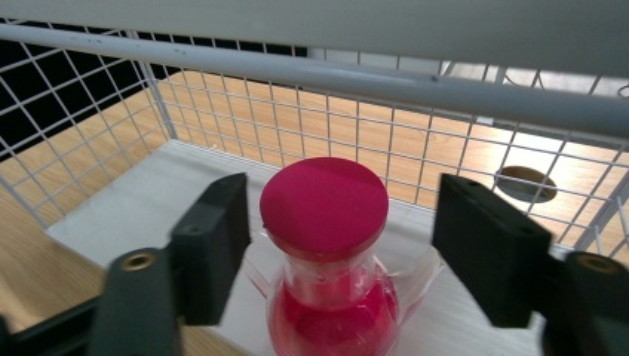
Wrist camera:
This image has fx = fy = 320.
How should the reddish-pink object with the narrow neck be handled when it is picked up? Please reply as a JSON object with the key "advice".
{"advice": "Grip it gently and evenly from both sides, keep it upright, and avoid squeezing hard, as its clear neck may be fragile."}
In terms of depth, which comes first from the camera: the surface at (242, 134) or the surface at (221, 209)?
Going with the surface at (221, 209).
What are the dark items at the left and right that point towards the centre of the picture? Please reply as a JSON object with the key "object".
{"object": "gripper fingers"}
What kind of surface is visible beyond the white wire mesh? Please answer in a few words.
A light wood-look surface.
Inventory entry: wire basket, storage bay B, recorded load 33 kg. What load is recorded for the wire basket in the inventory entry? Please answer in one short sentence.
The recorded load is 33 kg.
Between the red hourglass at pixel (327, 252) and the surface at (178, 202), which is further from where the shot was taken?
The surface at (178, 202) is more distant.
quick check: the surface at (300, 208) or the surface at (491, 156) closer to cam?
It's the surface at (300, 208).
